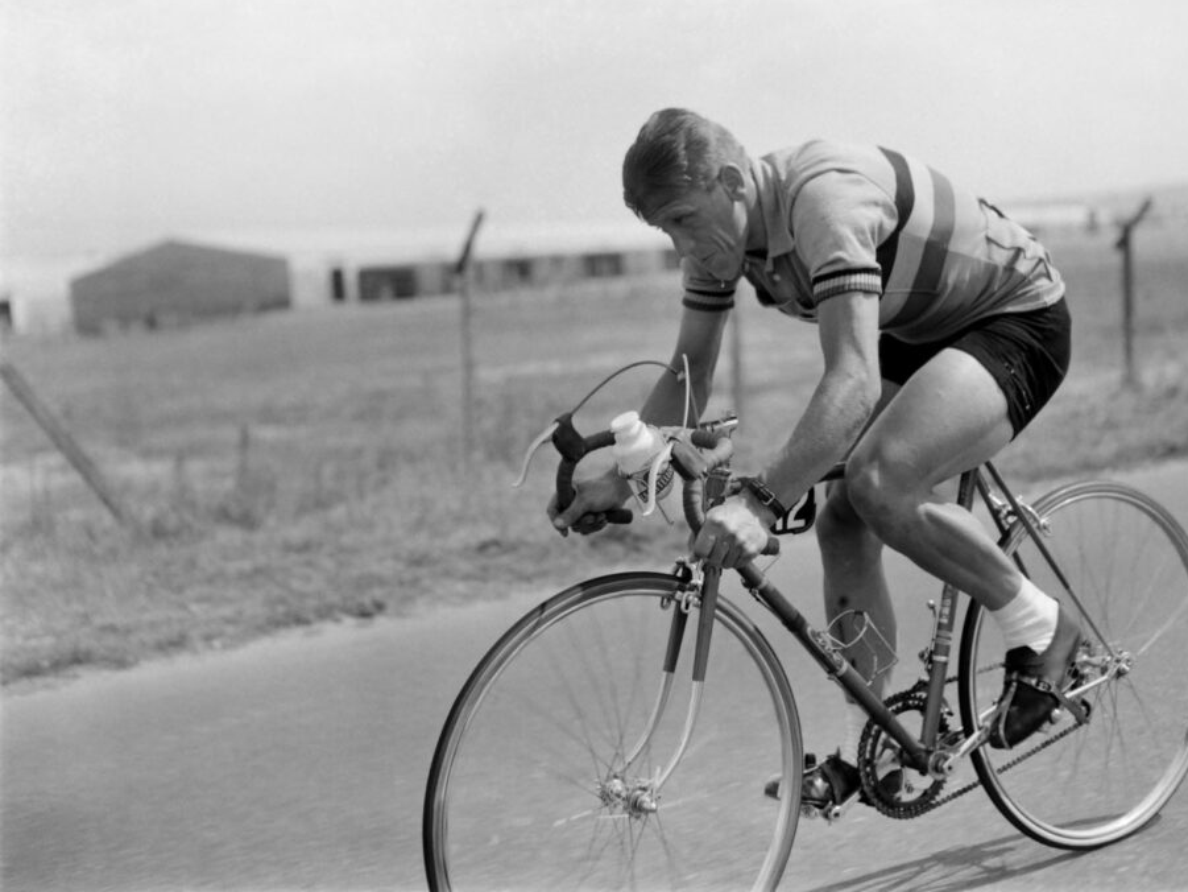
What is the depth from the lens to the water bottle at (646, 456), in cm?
336.1
